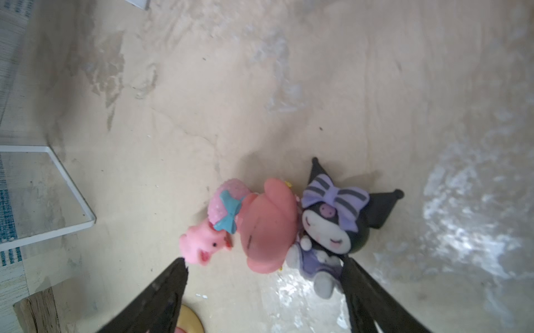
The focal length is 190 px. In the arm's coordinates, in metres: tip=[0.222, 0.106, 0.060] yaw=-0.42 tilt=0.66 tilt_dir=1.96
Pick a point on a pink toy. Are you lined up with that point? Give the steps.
Pink toy: at (203, 241)
Spot straight below the gripper: (273, 258)
Gap right in the image: about -0.062 m
Gap up in the image: about -0.006 m (as if seen from straight overhead; perspective puts the point's pixel above the landing spot)
Image right, in the arm's axes = (cos(yaw), sin(yaw)) = (cos(-0.42), sin(-0.42)) = (0.913, -0.408)
Image up, in the arm's axes = (-sin(yaw), cos(yaw)) = (0.408, 0.913)
Move = gap right * image right + gap up * image up = -0.062 * (0.913, -0.408) + (-0.006) * (0.408, 0.913) = (-0.059, 0.020) m
Target = tip + move = (0.222, 0.106) + (-0.059, 0.020) = (0.163, 0.126) m
Distance to move = sqrt((-0.059)^2 + 0.020^2) = 0.062 m
Lined up (within 0.02 m)? 0.062 >= 0.02, so no
